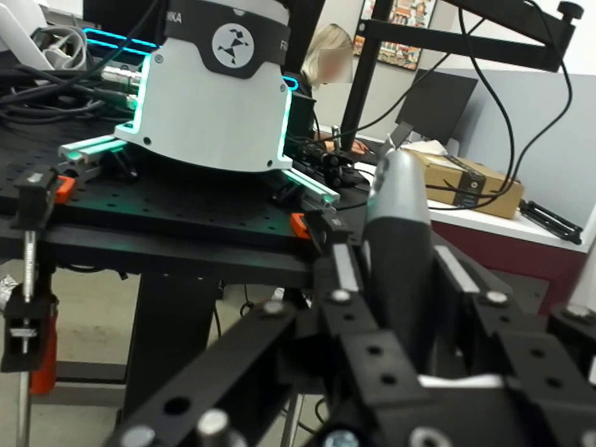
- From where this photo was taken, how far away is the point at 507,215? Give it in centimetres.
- Roughly 160.1 centimetres.
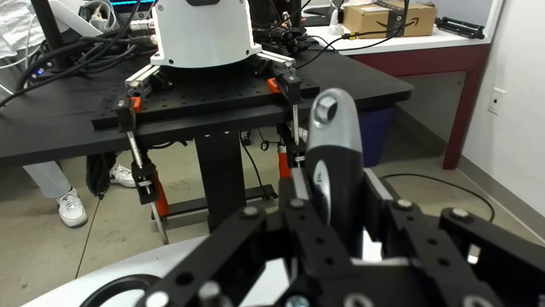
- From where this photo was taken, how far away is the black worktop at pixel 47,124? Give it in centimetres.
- Roughly 40.3 centimetres.
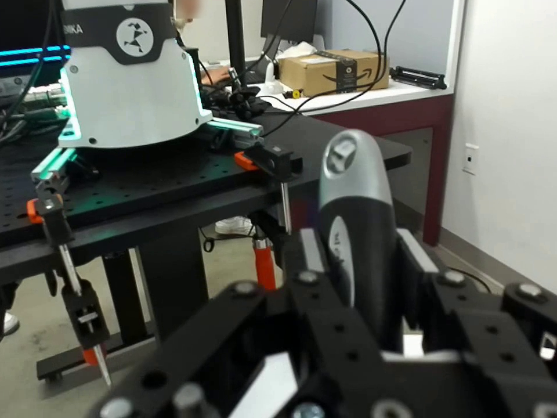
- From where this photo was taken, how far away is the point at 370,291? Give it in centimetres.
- Roughly 14.6 centimetres.
